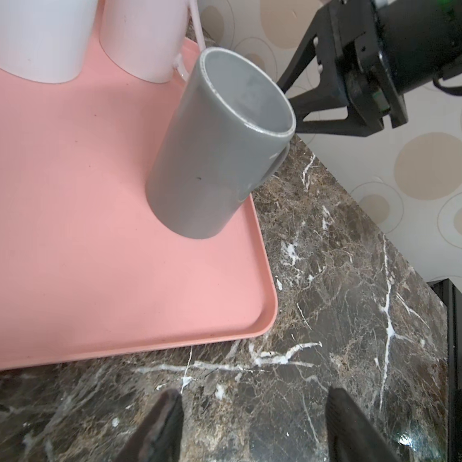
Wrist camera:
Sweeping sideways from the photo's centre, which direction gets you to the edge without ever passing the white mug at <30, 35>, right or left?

right

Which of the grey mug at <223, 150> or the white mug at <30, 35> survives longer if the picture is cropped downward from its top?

the grey mug

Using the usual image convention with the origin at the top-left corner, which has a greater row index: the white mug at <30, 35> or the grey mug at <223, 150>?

the grey mug

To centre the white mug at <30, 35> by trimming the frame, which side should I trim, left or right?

right

